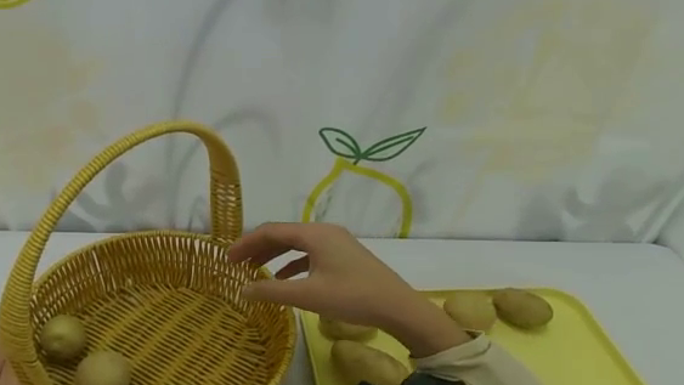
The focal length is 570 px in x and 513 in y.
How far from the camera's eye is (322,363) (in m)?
0.544

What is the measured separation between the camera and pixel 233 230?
53.9 centimetres

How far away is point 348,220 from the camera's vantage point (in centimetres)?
70.0

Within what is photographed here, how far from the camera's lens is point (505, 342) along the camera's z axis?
618mm

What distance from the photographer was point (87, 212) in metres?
0.651

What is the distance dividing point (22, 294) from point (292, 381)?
305 millimetres

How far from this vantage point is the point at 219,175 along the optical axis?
1.636 feet

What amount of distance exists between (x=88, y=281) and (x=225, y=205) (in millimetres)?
172

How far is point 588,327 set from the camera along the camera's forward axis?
62.9 cm

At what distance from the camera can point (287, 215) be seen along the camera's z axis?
27.46 inches

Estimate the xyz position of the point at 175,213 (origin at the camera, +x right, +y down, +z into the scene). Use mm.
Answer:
(-203, 28, 677)

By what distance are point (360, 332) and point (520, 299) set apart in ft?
0.542

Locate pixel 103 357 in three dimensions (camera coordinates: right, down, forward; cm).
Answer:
(-20.5, 16.1, 46.0)

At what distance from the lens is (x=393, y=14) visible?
0.576m

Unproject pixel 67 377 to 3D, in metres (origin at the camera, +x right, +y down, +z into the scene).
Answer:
(-0.244, 0.188, 0.470)
